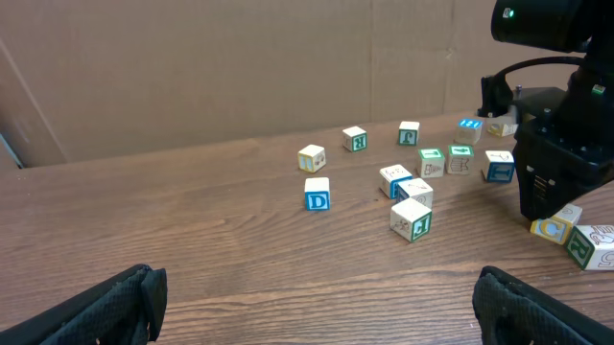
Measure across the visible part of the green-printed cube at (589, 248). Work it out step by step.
True span ≈ 3.9 cm
Edge pixels: (589, 225), (589, 269)
Apparent span = 269 − 225 = 44 px
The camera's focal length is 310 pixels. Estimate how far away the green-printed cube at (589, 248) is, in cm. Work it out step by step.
Depth = focal length × true span / apparent span = 310 × 3.9 / 44 = 27.5 cm
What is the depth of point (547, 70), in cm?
60.3
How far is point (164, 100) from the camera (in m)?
0.602
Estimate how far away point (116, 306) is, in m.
0.076
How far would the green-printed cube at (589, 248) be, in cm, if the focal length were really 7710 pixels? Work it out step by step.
Depth = focal length × true span / apparent span = 7710 × 3.9 / 44 = 683.4 cm
